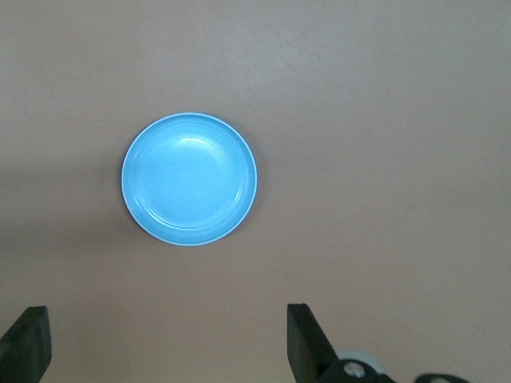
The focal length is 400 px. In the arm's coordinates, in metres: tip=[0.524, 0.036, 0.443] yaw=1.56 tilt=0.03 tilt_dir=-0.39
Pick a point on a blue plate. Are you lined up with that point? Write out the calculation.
Blue plate: pixel (189, 178)
Going straight down, the gripper lands at: (189, 160)
Error right in the picture ≈ 0.000 m
Error up in the picture ≈ -0.027 m
Picture right, in the arm's axes = (cos(yaw), sin(yaw)) = (cos(1.56), sin(1.56)) = (0.011, 1.000)
Picture up, in the arm's axes = (-sin(yaw), cos(yaw)) = (-1.000, 0.011)
Move = error right * picture right + error up * picture up = 0.000 * (0.011, 1.000) + (-0.027) * (-1.000, 0.011) = (0.027, 0.000) m
New position = tip + move = (0.524, 0.036) + (0.027, 0.000) = (0.551, 0.036) m
Distance to move = sqrt(0.027^2 + 0.000^2) = 0.027 m
Lined up (within 0.02 m)? 0.027 >= 0.02, so no
